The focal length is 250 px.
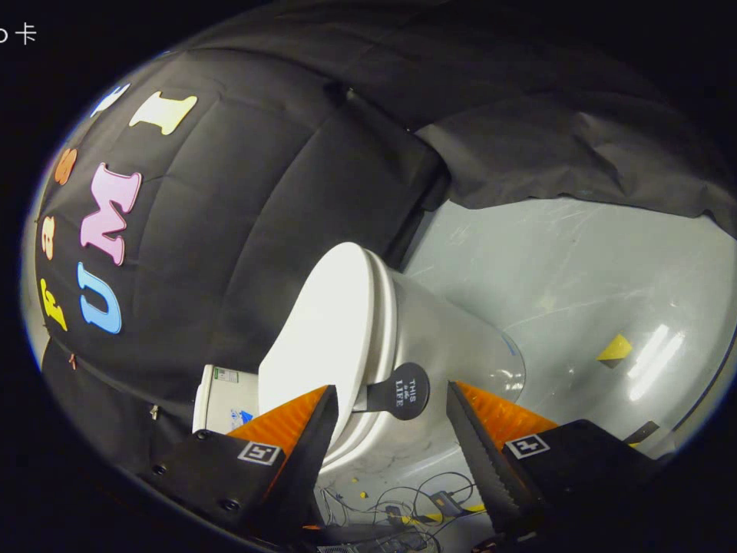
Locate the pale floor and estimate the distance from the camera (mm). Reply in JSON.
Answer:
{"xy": [584, 269], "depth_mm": 394}

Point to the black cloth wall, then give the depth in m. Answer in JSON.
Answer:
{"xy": [239, 192], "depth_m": 0.617}

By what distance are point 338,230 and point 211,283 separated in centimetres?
46.0

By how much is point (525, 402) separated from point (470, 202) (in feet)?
2.314

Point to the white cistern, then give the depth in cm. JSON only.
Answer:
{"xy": [224, 399], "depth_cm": 42.2}

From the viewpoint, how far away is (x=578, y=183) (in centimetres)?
40.4

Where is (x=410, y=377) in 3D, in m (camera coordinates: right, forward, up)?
(0.027, 0.156, -0.078)

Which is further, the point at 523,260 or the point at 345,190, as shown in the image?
the point at 345,190

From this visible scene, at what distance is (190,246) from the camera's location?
2.077 feet

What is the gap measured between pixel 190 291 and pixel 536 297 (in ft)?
3.290

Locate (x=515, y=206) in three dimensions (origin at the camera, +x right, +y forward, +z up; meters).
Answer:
(0.407, 0.598, 0.231)

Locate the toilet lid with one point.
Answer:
[319,322]

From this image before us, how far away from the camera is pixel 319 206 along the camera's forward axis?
0.715 m

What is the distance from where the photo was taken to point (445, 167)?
2.650 feet

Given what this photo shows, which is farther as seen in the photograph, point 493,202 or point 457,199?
point 457,199

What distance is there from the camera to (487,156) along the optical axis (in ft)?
1.952

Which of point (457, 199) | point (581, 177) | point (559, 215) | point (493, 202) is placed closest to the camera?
point (581, 177)

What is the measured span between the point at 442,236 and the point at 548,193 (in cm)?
38.7

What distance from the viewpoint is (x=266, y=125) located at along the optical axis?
54.9cm

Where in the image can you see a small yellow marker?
[615,349]

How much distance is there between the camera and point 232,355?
0.859 m

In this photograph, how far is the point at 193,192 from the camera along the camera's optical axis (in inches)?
22.23
